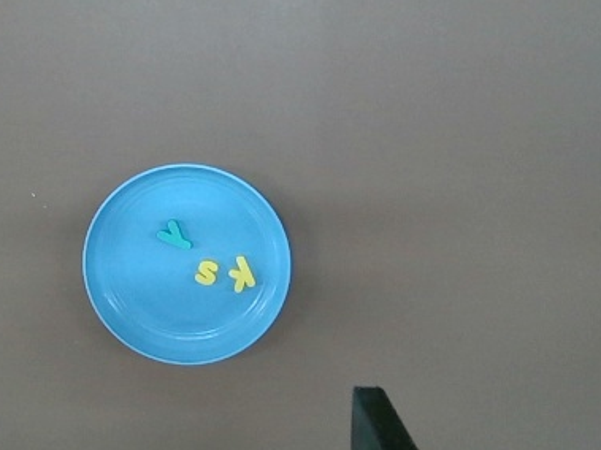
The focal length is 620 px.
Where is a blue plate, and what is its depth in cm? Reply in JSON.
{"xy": [186, 252], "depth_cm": 60.2}
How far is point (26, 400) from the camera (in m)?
0.64
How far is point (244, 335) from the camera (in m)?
0.60
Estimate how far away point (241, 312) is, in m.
0.61
